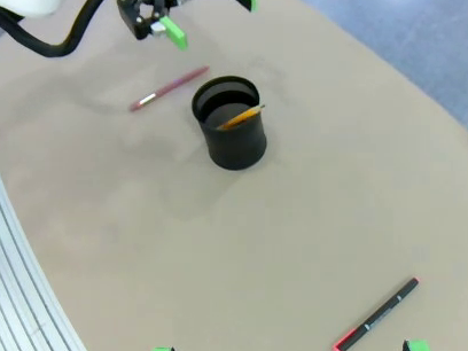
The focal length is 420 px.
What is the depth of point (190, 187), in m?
0.552
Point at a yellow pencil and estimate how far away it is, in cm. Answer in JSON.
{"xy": [251, 111], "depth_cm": 47.0}
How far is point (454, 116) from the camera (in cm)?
169.8
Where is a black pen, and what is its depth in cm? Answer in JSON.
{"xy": [343, 345], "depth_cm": 46.3}
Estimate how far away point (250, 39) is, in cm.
64.2
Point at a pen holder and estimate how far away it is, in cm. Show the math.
Location: (235, 148)
Endpoints: (216, 78), (250, 166)
Size in pixels = √((250 - 216)² + (166 - 78)²) = 94 px
Real size ≈ 12.5 cm
Distance from the camera = focal length · real size / size in pixels = 420 · 12.5 / 94 = 55.9 cm
